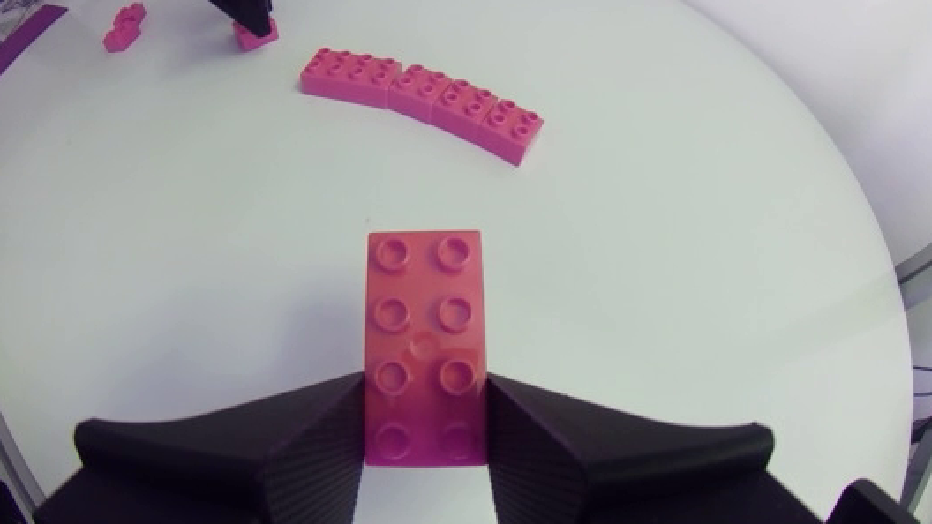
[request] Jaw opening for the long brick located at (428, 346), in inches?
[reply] 1.3 in
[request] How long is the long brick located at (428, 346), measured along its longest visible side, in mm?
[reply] 66 mm
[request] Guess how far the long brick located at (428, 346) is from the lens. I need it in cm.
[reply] 10.7 cm
